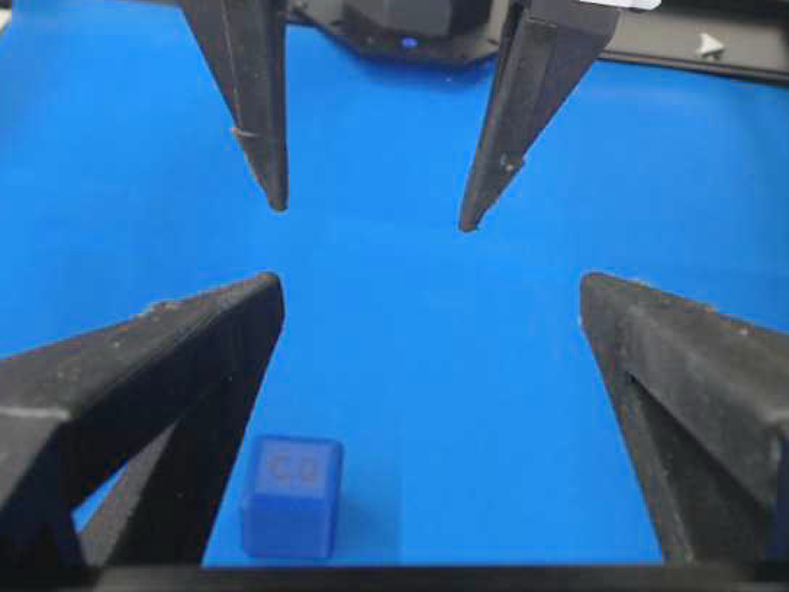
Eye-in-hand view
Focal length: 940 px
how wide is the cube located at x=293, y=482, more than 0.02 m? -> Yes.
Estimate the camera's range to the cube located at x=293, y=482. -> 15.5 in.
